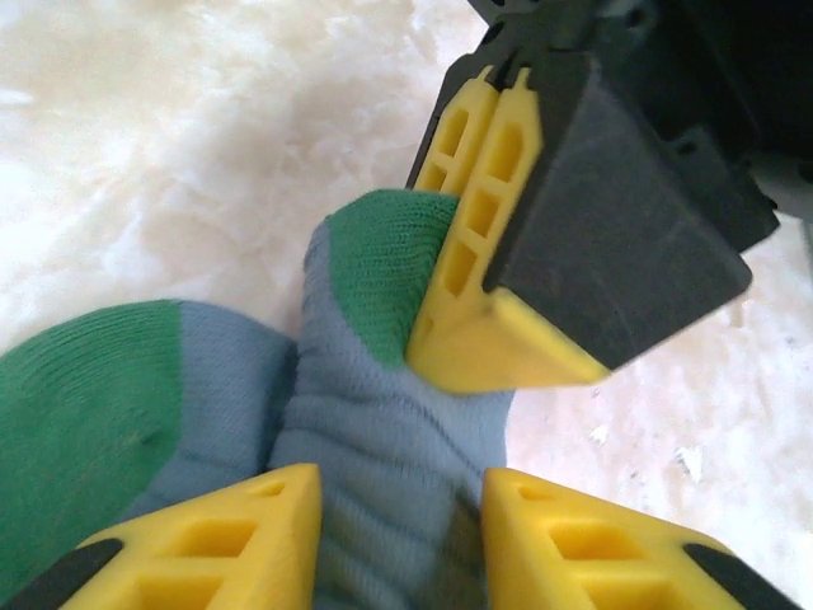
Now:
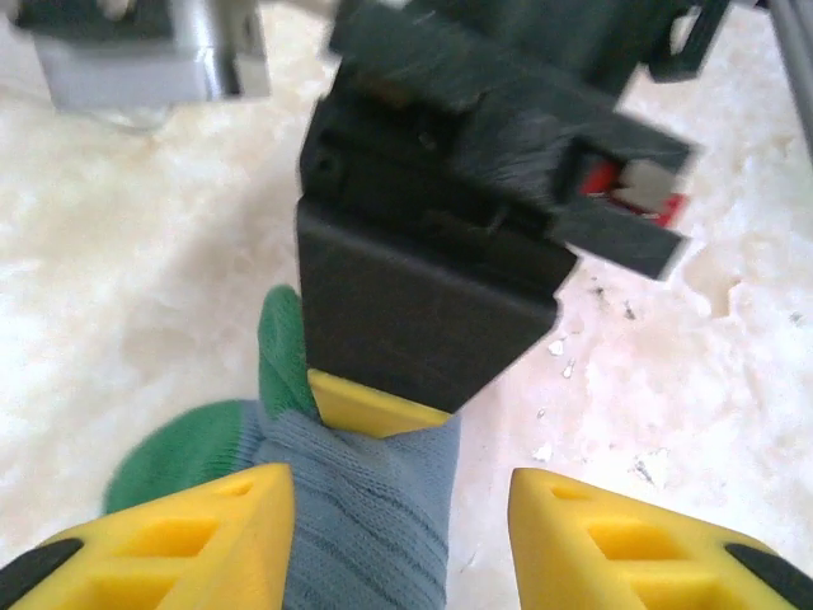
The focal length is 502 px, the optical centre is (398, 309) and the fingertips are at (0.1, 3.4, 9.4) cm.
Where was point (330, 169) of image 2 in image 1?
[641, 24]
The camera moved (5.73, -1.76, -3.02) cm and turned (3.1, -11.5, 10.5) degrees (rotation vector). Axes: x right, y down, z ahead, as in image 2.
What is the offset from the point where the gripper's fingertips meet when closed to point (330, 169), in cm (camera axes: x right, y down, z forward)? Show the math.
Same point in image 1: (641, 24)
Lens distortion: small
Without the rotation = (641, 24) rotated by (-3.1, 11.5, -10.5) degrees = (707, -23)
Shift in x = 707 - 330 = 377 px
Pixels from centre = 707 - 398 = 309 px
Depth = (focal length · move right - pixels from centre · move ahead) / shift = (502 · 5.73 - 309 · (-3.02)) / 377 = (2876.46 - (-933.18)) / 377 = 3809.64 / 377 = 10.1 cm
Right of the camera = (x - centre x) · depth / focal length = (330 - 398) · 10.1 / 502 = -1.4 cm
Down from the camera = (y - centre y) · depth / focal length = (169 - 309) · 10.1 / 502 = -2.8 cm
From the fingertips = (right, down, depth) - fingertips = (-1.4, -2.8, 10.1) - (0.1, 3.4, 9.4) = (-1.5, -6.2, 0.7) cm
Between the fingers? no
